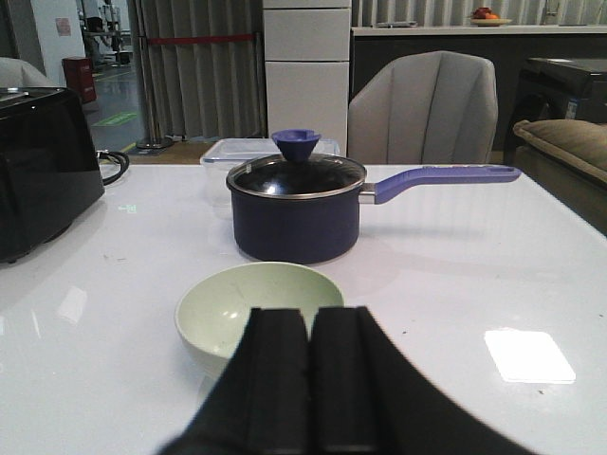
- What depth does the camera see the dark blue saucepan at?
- Roughly 52.2 centimetres.
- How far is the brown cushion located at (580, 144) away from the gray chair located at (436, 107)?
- roughly 44.8 centimetres
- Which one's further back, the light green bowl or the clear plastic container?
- I think the clear plastic container.
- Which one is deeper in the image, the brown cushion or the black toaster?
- The more distant is the brown cushion.
